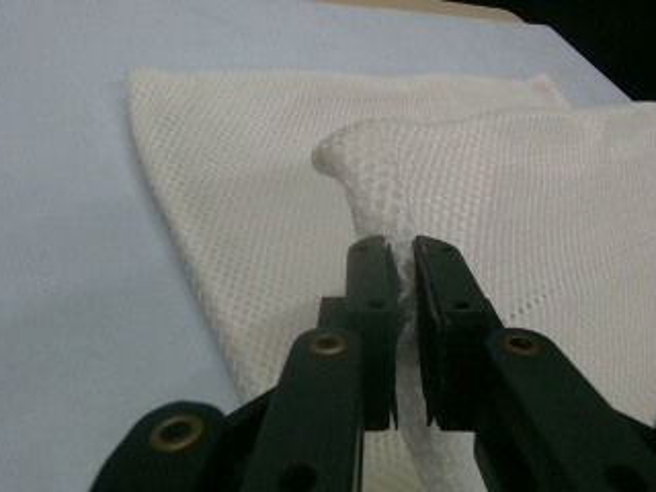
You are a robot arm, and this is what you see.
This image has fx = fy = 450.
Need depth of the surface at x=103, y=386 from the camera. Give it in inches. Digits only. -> 6.5
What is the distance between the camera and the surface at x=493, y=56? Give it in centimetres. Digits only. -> 45.6
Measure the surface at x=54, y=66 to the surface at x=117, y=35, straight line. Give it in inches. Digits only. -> 1.9
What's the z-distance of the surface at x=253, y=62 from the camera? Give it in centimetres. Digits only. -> 30.3
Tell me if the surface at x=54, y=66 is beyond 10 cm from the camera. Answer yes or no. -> yes
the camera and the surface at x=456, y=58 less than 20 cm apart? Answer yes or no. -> no
